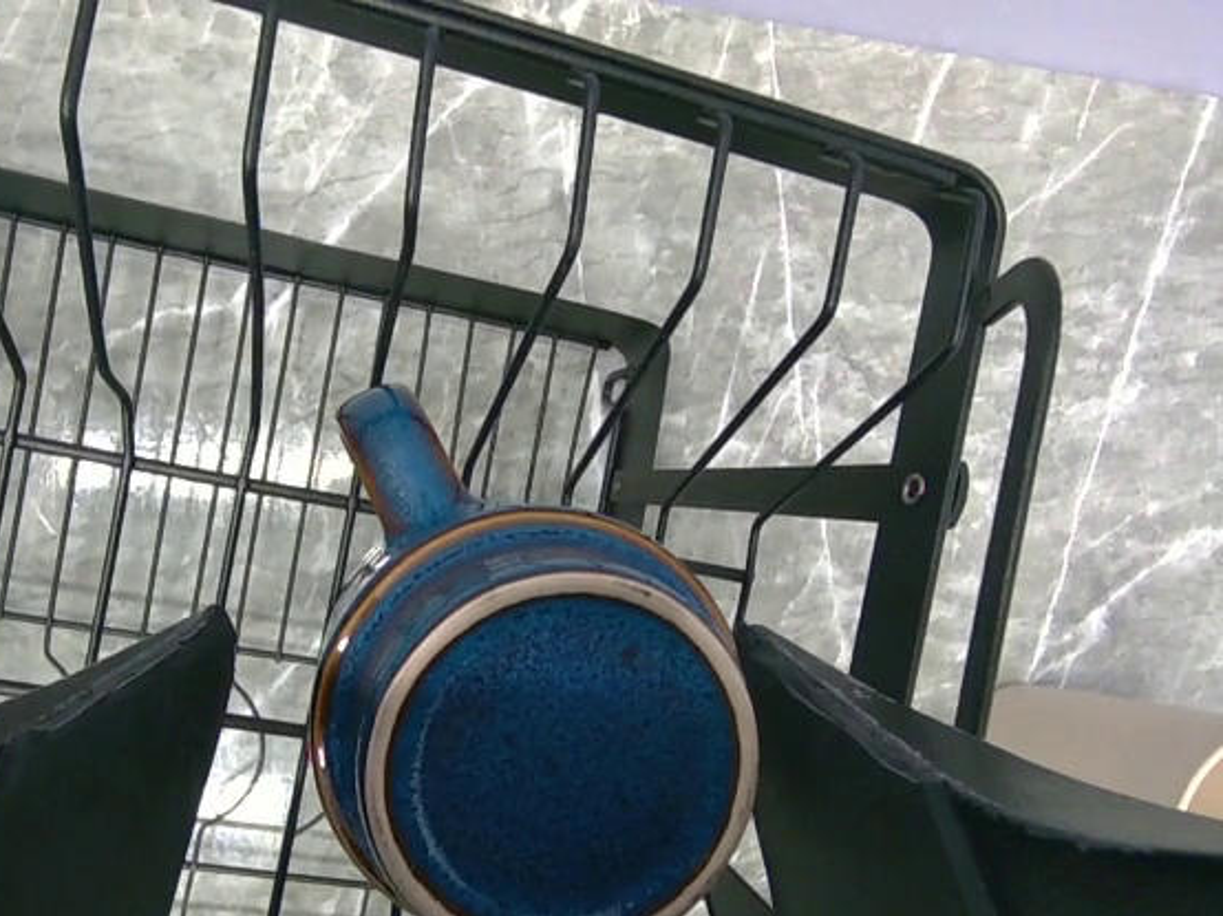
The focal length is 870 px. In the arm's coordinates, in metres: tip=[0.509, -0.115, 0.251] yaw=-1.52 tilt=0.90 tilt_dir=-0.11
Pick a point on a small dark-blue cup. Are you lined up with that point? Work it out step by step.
Small dark-blue cup: at (535, 762)
Where the gripper would land if lowered vertically: (479, 637)
Offset right in the image ≈ 0.000 m
Offset up in the image ≈ -0.010 m
Image right, in the arm's axes = (cos(yaw), sin(yaw)) = (cos(-1.52), sin(-1.52)) = (0.051, -0.999)
Image up, in the arm's axes = (-sin(yaw), cos(yaw)) = (0.999, 0.051)
Move = offset right × image right + offset up × image up = 0.000 × (0.051, -0.999) + (-0.010) × (0.999, 0.051) = (-0.010, -0.001) m
New position = tip + move = (0.509, -0.115) + (-0.010, -0.001) = (0.499, -0.116) m
Length of the move = √((-0.010)² + (-0.001)²) = 0.010 m
Lined up (within 0.02 m)? 0.010 < 0.02, so yes
